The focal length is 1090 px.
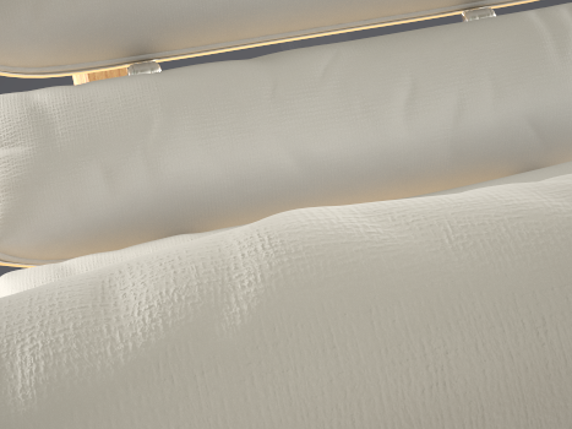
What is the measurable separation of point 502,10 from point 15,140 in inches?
79.1

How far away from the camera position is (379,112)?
2.59 ft

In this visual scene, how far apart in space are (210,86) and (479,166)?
212 millimetres

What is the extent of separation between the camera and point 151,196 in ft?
2.51

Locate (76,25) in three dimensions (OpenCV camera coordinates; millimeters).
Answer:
(-157, -141, 824)

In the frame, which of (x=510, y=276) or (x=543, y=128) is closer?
(x=510, y=276)

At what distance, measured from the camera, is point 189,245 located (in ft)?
0.96

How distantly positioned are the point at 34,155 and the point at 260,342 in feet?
1.74

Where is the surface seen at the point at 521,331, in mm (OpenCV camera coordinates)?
(58, 29, 265)

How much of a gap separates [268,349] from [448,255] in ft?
0.18

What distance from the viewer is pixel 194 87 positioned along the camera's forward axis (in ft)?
2.56

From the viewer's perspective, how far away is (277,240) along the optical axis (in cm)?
28

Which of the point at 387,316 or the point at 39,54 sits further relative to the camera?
the point at 39,54

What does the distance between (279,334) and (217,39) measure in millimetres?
640

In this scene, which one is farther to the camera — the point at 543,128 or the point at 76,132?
the point at 543,128

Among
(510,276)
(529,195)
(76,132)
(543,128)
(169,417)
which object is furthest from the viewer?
(543,128)

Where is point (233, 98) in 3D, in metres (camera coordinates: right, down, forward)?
(-0.04, -0.08, 0.78)

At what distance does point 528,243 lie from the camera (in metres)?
0.28

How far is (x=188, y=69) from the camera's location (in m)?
0.80

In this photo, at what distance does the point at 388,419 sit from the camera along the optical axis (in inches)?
10.0

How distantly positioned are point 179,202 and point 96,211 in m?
0.06

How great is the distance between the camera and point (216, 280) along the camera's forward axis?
272mm

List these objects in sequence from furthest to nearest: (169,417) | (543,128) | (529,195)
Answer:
(543,128) > (529,195) > (169,417)
